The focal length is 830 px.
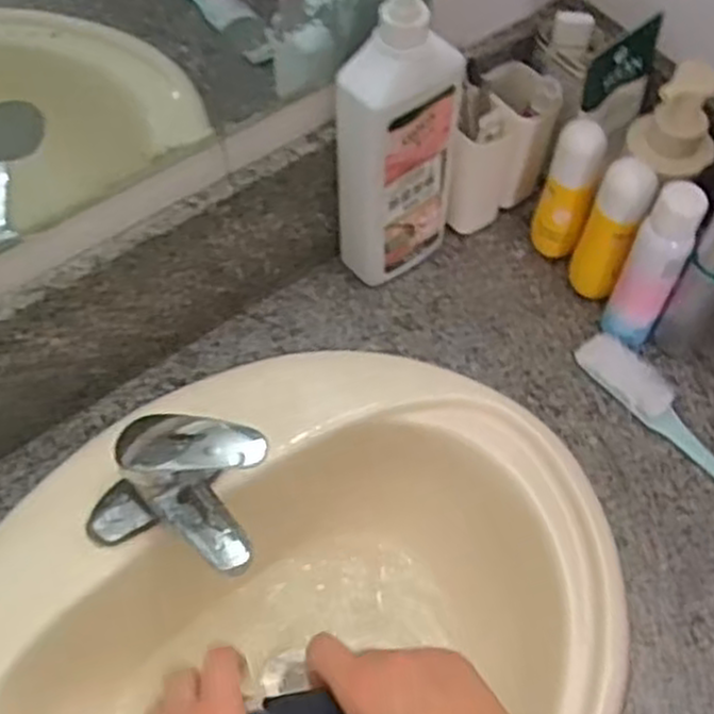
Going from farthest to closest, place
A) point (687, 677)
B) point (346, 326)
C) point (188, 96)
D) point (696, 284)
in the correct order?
point (188, 96) > point (346, 326) > point (696, 284) > point (687, 677)

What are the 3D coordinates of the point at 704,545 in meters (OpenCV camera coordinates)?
(0.281, 0.152, 0.648)

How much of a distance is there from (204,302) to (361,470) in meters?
0.197

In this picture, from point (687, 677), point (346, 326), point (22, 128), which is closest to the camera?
point (22, 128)

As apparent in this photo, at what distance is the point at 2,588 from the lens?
61.4 centimetres

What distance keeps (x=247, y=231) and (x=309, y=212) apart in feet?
0.212

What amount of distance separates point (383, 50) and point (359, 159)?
88 mm

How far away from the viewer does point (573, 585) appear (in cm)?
62.5

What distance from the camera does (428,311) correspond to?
77.6cm

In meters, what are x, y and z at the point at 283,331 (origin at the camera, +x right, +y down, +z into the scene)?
(-0.066, -0.023, 0.766)

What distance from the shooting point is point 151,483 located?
60.9 cm

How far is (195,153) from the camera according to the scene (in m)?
0.628

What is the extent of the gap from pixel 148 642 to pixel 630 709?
36.2 centimetres

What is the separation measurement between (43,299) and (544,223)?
442mm

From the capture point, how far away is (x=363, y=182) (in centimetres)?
68.2

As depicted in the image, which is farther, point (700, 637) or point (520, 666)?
point (520, 666)

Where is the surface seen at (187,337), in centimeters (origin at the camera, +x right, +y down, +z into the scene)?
(-14.7, -1.6, 74.3)

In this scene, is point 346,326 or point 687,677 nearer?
point 687,677

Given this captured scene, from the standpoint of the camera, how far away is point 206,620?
2.232 ft

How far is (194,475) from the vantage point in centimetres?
61.9

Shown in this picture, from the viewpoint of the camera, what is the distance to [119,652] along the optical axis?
2.008ft

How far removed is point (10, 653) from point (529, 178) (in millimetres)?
601

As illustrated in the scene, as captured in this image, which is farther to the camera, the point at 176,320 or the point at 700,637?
the point at 176,320
